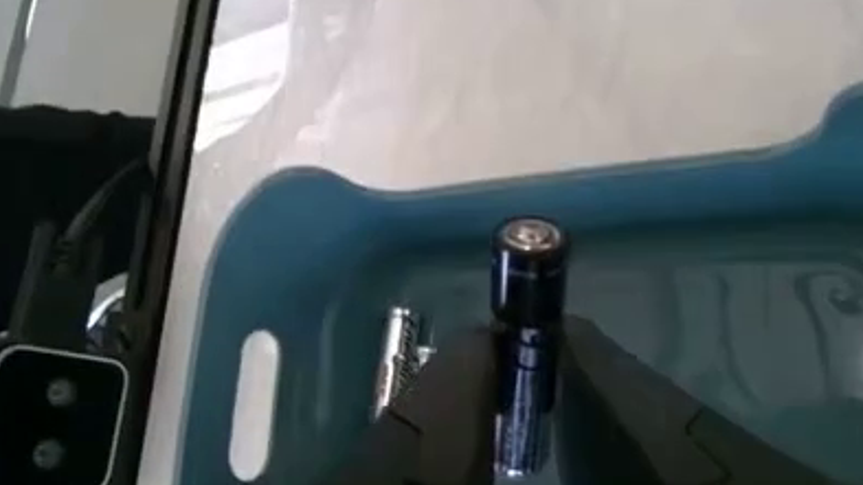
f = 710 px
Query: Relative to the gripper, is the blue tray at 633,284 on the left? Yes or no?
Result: No
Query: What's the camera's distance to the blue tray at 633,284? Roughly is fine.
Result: 7 in
